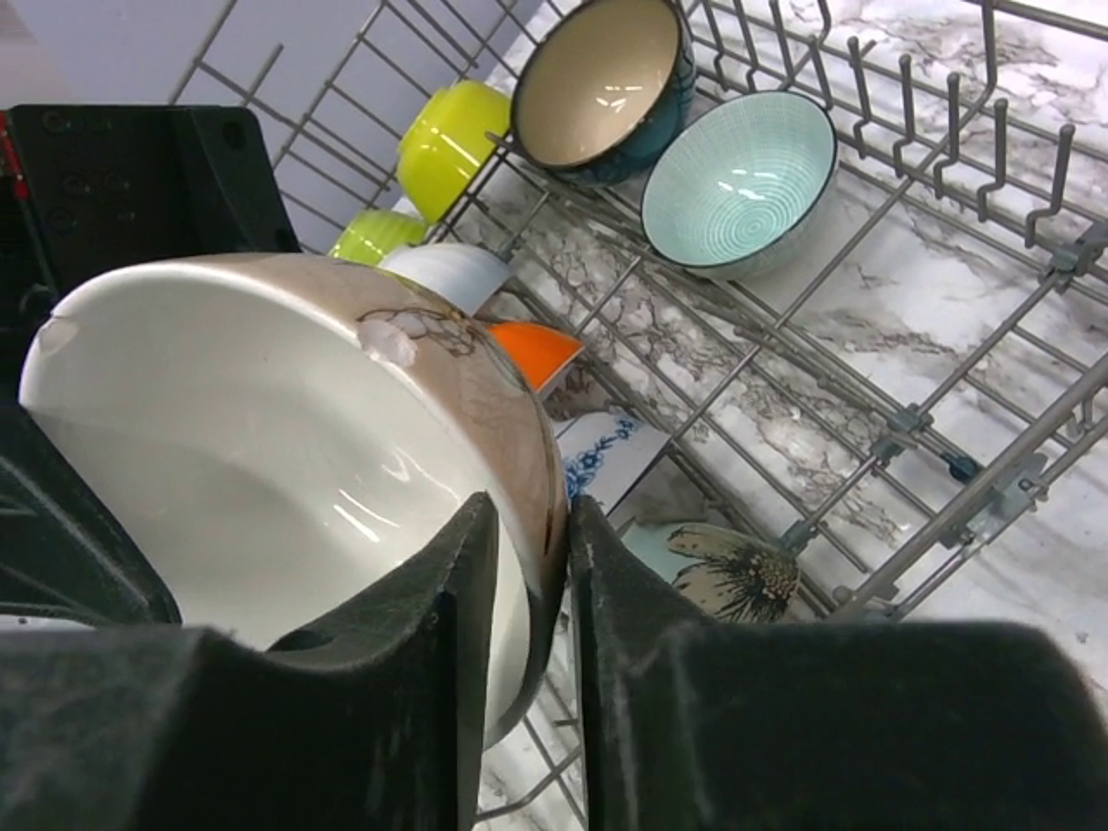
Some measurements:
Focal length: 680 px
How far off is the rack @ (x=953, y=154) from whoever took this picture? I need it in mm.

Close to 380 millimeters.

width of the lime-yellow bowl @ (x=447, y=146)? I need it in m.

My estimate is 0.06 meters.

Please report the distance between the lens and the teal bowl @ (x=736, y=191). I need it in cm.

The teal bowl @ (x=736, y=191) sits about 41 centimeters away.

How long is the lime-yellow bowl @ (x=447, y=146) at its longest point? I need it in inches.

That's around 4 inches.

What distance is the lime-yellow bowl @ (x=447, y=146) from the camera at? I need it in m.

Roughly 0.48 meters.

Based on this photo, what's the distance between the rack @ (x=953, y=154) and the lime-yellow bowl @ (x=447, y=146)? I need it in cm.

Close to 32 centimeters.

